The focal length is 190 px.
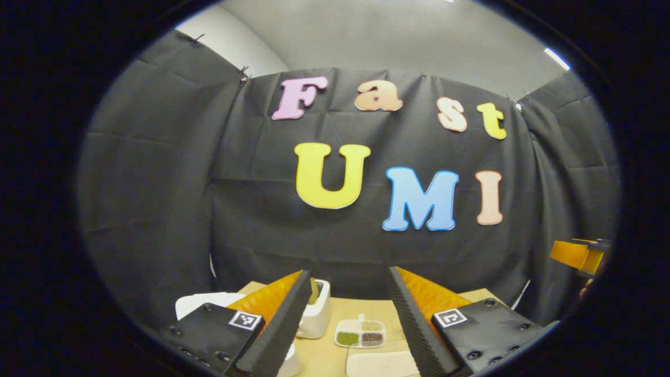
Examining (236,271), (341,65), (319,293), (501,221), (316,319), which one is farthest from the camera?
(341,65)

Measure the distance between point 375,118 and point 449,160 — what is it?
44.5 centimetres

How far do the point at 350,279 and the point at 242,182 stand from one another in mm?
782

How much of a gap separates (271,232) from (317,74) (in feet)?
3.552

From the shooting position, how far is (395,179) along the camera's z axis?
0.803m

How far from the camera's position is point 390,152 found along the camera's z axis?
825 millimetres

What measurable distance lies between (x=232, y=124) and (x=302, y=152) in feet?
1.778

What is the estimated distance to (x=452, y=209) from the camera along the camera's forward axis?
0.730 meters

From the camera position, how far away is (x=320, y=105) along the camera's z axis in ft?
2.985

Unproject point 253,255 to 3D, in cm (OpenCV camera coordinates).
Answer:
(-43.5, 39.4, 82.7)

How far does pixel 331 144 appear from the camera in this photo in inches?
34.49

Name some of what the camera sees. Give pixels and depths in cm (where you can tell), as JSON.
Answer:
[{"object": "white chopstick holder", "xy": [317, 315], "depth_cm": 40.4}, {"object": "wooden table", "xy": [322, 361]}, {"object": "white rice cooker", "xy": [200, 301]}, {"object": "bread slice", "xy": [313, 289]}]

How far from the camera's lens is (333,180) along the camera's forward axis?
0.853m

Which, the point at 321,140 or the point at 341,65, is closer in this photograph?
the point at 321,140

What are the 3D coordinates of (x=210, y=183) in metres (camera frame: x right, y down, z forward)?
(-0.721, -0.036, 0.873)

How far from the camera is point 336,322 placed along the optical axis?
517mm

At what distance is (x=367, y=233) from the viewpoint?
79.4 cm

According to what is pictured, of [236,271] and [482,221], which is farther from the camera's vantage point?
[236,271]
